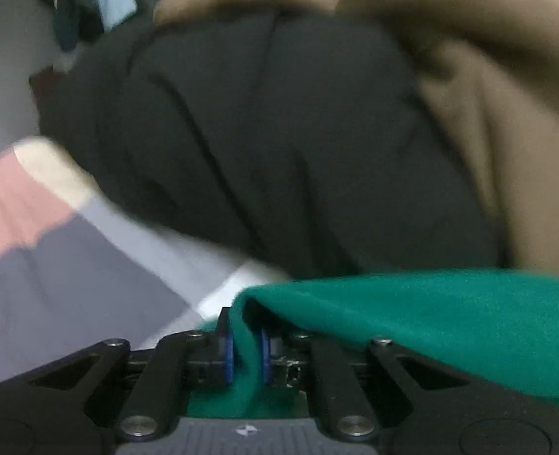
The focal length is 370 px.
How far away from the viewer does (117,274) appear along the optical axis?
250 millimetres

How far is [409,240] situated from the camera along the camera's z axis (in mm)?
200

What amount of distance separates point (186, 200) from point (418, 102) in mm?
173

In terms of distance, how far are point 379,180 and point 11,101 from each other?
141.6cm

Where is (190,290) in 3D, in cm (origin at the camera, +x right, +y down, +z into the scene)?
(-6.0, 4.3, 24.1)

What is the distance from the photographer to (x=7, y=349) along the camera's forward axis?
19.7 centimetres

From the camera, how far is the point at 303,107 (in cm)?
21.6

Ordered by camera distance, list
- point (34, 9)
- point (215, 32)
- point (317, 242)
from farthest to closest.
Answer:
point (34, 9), point (215, 32), point (317, 242)

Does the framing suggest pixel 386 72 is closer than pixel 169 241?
Yes

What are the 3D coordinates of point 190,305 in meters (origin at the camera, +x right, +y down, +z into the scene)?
(-0.059, 0.052, 0.235)

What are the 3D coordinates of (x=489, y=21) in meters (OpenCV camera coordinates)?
(0.159, -0.151, 0.205)

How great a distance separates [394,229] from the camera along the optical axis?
202 millimetres

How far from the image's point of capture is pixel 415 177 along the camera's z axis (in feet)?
0.701

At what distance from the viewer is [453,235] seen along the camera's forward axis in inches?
7.93

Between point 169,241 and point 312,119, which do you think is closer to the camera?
point 312,119

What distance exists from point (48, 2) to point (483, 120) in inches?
47.17

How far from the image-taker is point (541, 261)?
0.644 feet

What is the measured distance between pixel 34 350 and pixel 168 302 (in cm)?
10.6

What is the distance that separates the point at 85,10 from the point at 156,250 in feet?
3.503

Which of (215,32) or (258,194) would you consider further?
(215,32)

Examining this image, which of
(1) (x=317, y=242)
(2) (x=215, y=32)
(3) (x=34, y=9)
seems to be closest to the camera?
(1) (x=317, y=242)

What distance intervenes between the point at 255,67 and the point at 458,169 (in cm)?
15.3

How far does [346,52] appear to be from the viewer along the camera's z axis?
0.221m
